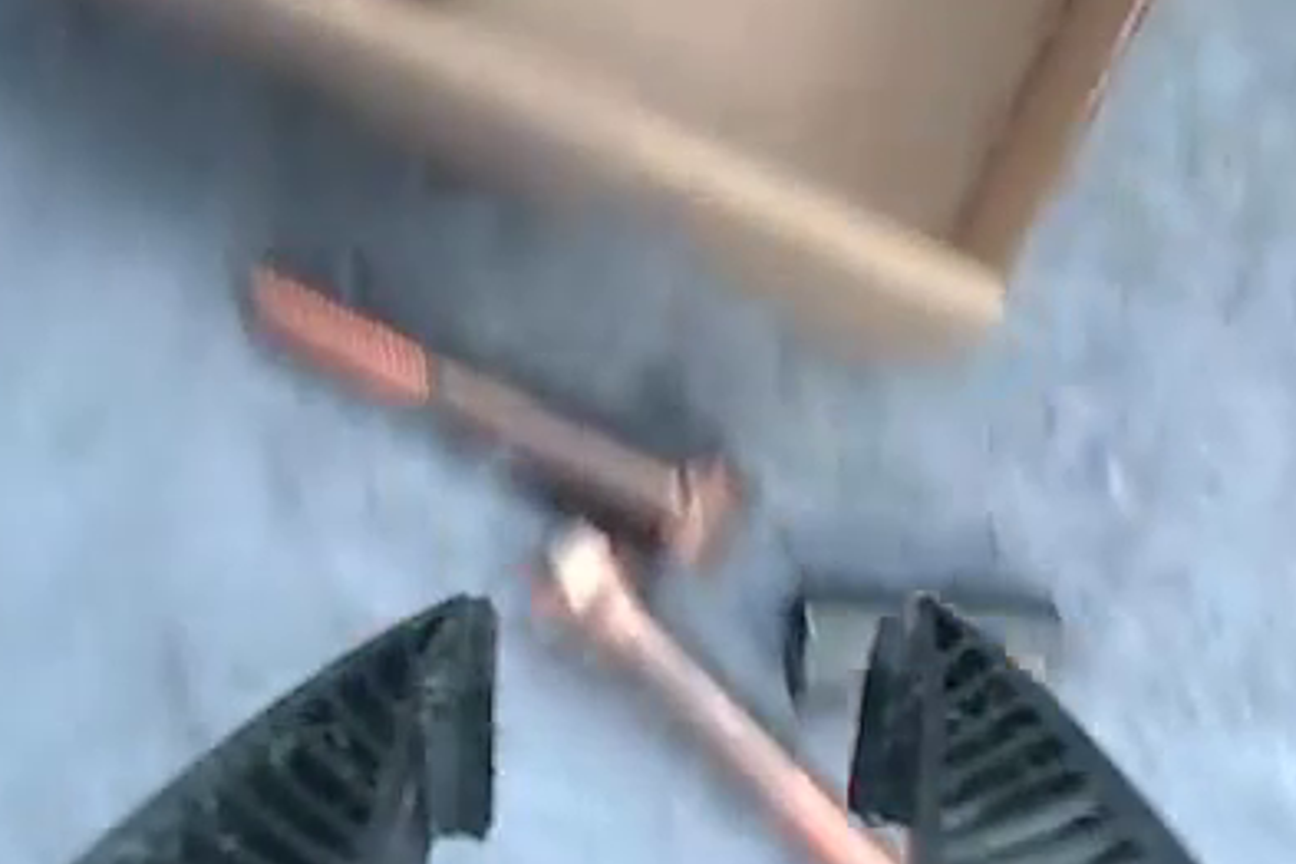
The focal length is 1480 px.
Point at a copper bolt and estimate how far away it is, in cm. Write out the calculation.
Location: (674, 502)
Edges: (252, 286), (727, 523)
Span in the image = sqrt((727 - 252)**2 + (523 - 286)**2) = 531 px
True span ~ 7.2 cm
Depth = focal length * true span / span in the image = 1480 * 7.2 / 531 = 20.1 cm
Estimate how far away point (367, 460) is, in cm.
20.5
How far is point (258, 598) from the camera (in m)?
0.203
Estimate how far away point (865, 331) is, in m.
0.205
